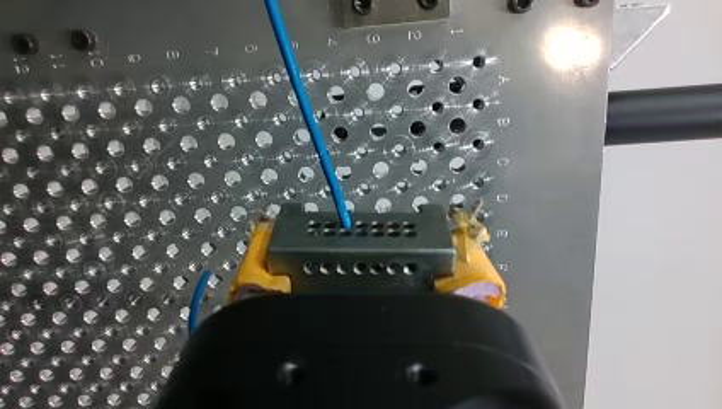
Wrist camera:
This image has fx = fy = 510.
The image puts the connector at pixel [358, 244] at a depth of 119 millimeters.
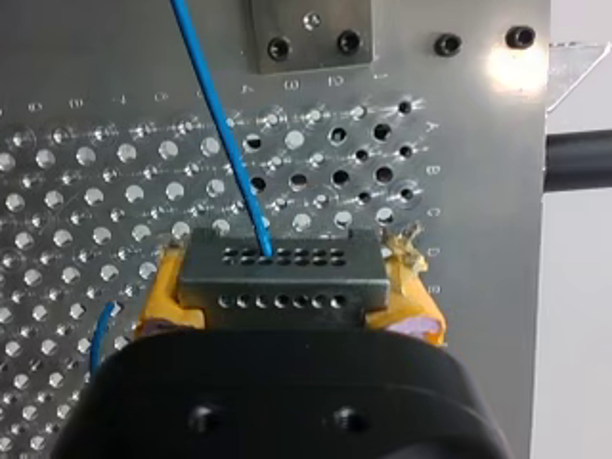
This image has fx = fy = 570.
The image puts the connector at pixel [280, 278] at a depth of 117 millimeters.
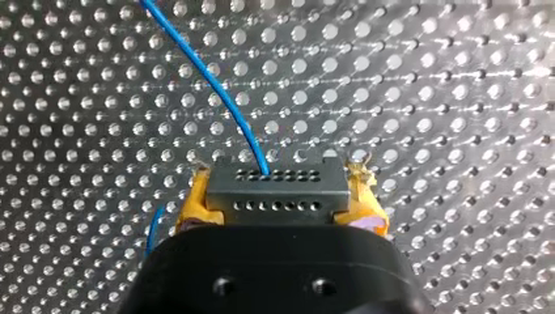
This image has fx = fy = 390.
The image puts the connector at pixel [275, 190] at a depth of 120 millimeters.
